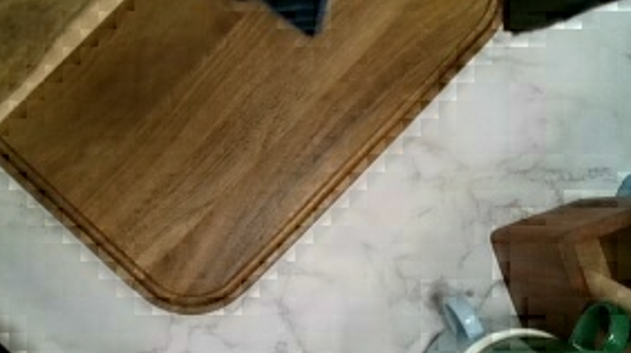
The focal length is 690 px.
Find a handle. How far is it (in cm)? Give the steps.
Location: (587, 331)
Edges: (575, 324), (626, 331)
Apparent span = √((626 - 575)² + (331 - 324)²) = 51 px
Actual span ≈ 3.3 cm
Depth = focal length · actual span / apparent span = 690 · 3.3 / 51 = 44.6 cm
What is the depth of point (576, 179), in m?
0.569
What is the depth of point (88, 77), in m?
0.526
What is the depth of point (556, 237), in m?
0.465
